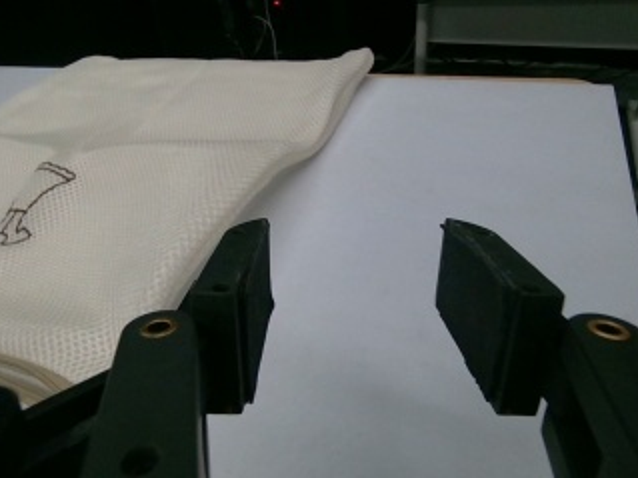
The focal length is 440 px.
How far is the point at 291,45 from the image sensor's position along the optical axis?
1.672 meters

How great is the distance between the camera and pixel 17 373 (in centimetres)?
20.2

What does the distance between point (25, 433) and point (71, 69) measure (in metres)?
0.558

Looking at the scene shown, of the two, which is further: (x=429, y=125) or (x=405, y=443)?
(x=429, y=125)

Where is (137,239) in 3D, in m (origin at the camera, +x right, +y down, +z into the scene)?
(-0.107, 0.000, 0.254)

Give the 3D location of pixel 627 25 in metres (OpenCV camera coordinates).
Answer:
(0.879, -0.611, 1.235)

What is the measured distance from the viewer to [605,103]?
13.08 inches

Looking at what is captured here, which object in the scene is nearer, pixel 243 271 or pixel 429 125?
pixel 243 271

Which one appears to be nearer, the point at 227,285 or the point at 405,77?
the point at 227,285

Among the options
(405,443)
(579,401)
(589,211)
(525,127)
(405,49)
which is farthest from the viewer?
(405,49)

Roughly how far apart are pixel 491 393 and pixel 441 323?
0.439 ft

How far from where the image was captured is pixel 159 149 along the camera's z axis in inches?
11.67

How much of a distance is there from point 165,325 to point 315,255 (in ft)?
0.607

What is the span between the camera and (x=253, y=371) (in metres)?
0.080

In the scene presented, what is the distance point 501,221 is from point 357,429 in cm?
14.8

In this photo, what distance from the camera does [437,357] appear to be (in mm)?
199

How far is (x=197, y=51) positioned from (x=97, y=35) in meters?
0.404

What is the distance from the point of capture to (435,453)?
0.171m

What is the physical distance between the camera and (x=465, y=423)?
6.97 inches

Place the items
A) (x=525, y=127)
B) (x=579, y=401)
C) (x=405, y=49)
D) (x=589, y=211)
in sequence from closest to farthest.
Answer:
(x=579, y=401) < (x=589, y=211) < (x=525, y=127) < (x=405, y=49)

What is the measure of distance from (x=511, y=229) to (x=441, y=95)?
0.543 ft

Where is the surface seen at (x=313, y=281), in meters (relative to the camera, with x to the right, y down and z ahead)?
(-0.003, 0.023, 0.241)

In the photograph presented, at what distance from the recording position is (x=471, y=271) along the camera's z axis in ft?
0.294
